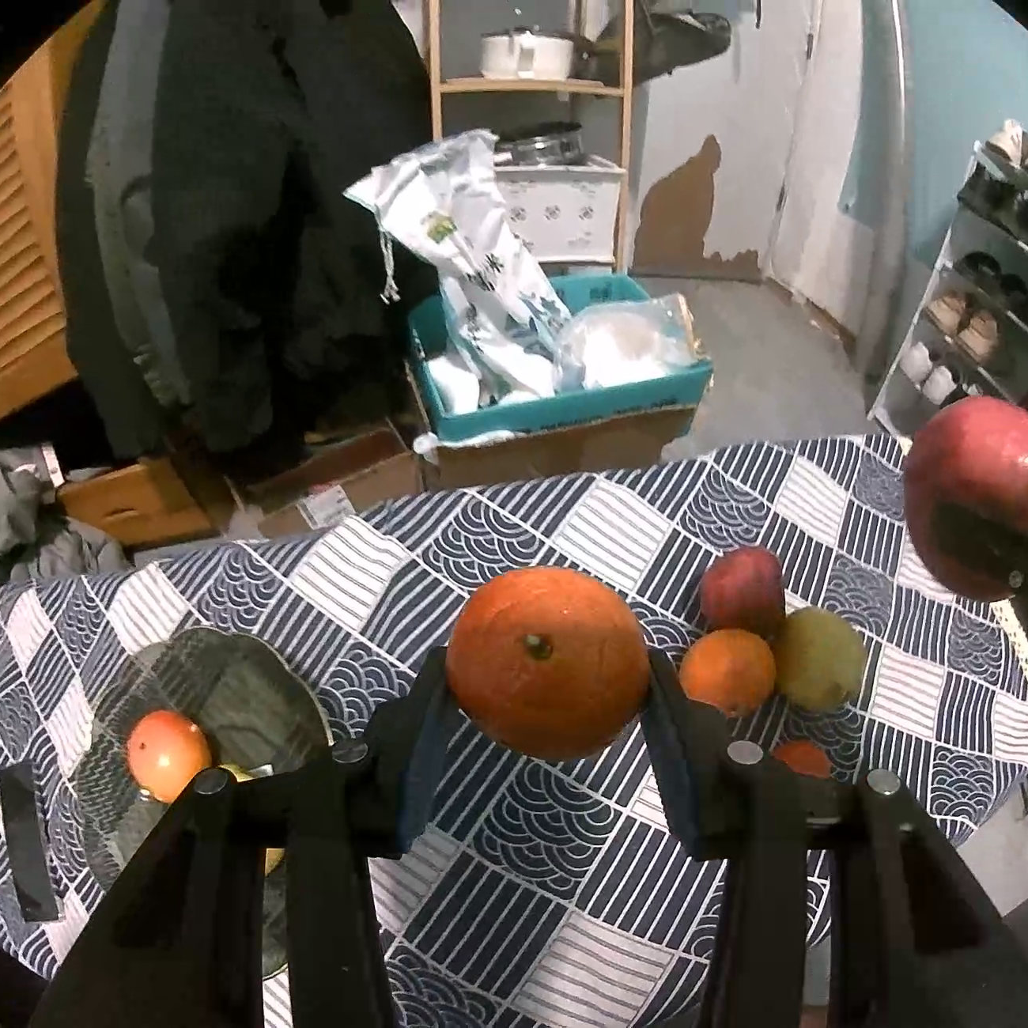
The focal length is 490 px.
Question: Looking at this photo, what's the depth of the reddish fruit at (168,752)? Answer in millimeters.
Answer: It's 222 millimeters away.

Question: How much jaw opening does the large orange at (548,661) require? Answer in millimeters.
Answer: 43 millimeters, roughly.

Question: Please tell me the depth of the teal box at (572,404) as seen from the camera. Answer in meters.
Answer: It's roughly 0.532 meters from the lens.

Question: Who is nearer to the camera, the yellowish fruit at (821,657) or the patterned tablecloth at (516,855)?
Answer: I'd say the patterned tablecloth.

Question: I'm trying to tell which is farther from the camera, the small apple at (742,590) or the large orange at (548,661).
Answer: That would be the small apple.

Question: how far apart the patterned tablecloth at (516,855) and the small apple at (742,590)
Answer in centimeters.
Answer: 22.0 centimeters

